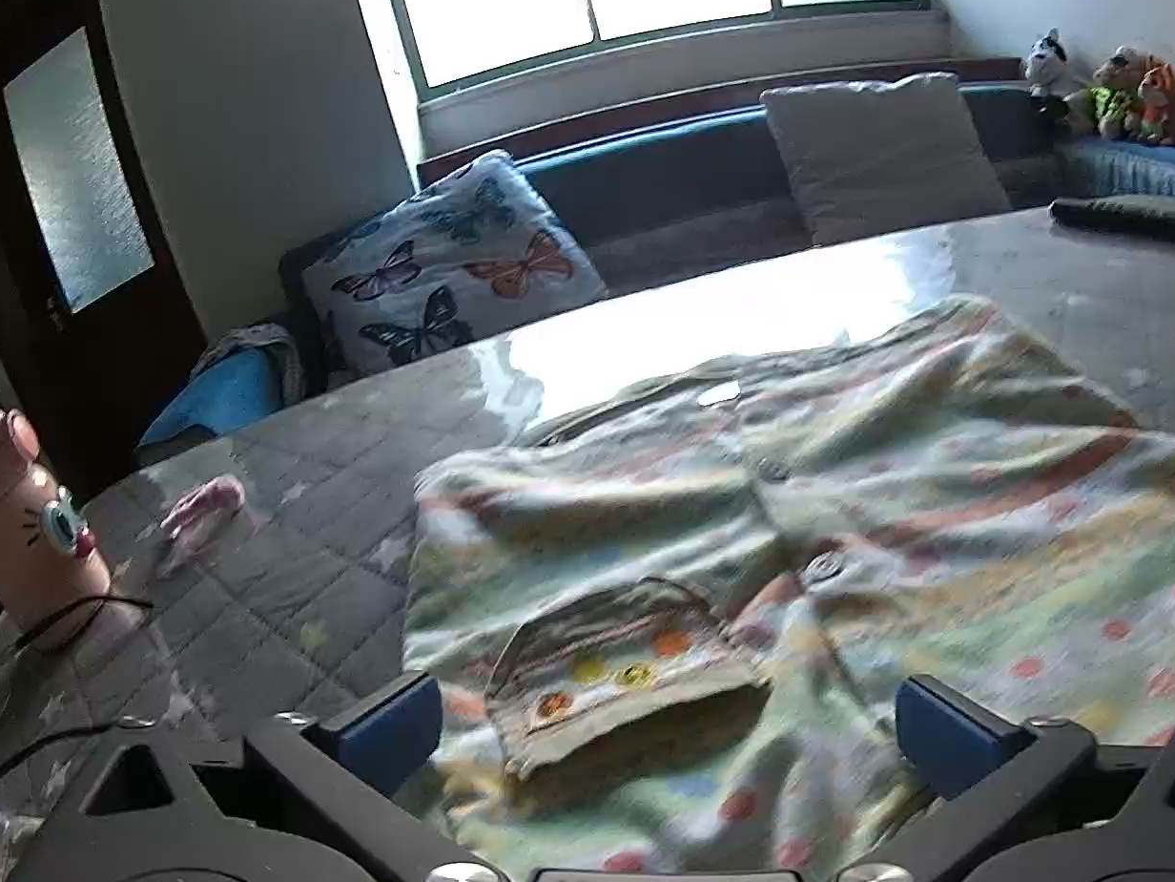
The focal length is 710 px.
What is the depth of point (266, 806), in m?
0.081
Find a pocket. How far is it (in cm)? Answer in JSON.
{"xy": [609, 661], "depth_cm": 23.3}
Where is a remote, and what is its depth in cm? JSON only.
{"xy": [1097, 217], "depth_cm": 51.9}
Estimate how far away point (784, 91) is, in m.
1.607
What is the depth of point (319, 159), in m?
1.605
